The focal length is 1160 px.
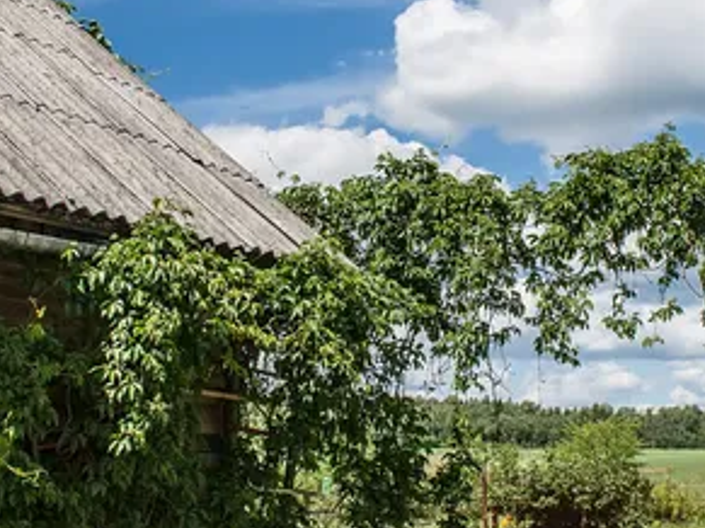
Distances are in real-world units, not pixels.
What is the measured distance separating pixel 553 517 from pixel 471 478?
8125mm

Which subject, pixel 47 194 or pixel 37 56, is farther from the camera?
pixel 37 56

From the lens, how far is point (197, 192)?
8.37 m

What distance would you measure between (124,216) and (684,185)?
5918mm

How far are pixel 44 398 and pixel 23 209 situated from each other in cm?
104

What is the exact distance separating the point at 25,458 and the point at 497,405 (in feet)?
19.9

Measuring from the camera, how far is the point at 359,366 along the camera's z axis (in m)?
7.93

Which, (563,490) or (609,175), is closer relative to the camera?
(609,175)

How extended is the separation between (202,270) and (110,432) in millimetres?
1042

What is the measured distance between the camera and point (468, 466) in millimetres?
9289

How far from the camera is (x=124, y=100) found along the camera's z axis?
9.61m

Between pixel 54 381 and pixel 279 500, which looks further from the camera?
pixel 279 500

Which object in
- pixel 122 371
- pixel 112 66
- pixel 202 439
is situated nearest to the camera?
pixel 122 371

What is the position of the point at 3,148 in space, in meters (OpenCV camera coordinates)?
(-2.01, -0.66, 6.86)

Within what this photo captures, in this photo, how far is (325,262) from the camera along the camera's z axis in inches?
304

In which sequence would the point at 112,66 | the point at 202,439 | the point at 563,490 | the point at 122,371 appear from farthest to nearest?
the point at 563,490
the point at 112,66
the point at 202,439
the point at 122,371

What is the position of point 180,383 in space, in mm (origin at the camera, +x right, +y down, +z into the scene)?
(-997, 699, 6853)

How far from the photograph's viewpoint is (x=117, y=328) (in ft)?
21.4

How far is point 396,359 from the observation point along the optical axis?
9.05 metres

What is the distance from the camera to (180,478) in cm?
698

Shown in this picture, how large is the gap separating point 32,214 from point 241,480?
2337 mm

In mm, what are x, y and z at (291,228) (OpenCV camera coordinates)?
(-456, -267, 8898)

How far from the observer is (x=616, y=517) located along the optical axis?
1682 centimetres
